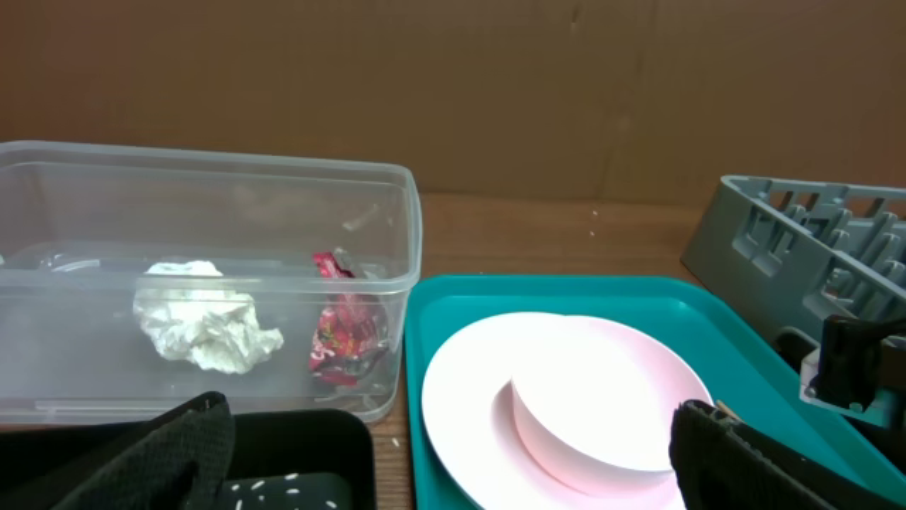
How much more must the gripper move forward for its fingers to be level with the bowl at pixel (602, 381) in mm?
177

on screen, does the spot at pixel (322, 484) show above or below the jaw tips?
below

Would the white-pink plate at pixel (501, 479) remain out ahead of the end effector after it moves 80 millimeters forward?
yes

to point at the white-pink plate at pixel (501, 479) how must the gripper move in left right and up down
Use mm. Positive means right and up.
(27, -151)

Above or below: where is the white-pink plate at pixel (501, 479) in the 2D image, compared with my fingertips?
below

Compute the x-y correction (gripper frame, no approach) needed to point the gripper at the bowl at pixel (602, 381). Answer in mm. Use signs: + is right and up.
(103, -146)

